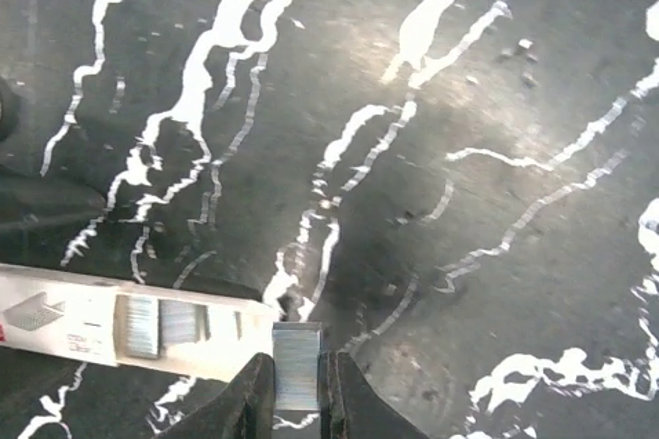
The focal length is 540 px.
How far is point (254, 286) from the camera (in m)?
0.200
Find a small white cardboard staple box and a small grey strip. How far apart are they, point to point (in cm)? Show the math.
Small white cardboard staple box: pixel (72, 316), depth ≈ 19.0 cm
Small grey strip: pixel (295, 341), depth ≈ 14.5 cm
Difference in the image plane ≈ 8.2 cm
Depth difference = 19.0 - 14.5 = 4.5 cm
Total distance = sqrt(difference in the image plane^2 + depth difference^2) = sqrt(8.2^2 + 4.5^2) = 9.4 cm
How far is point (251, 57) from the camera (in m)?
0.177
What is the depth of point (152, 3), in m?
0.175
